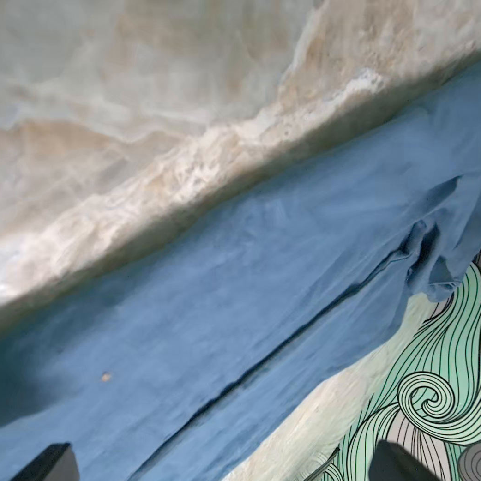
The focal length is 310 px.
remaining TCP advance to the cloth located at (x=164, y=367)?
A) 3.1 inches
B) 1.5 inches
Answer:
B
What direction, left or right, puts the gripper in line with the cloth located at (x=164, y=367)?
A) left
B) right
Answer:
A
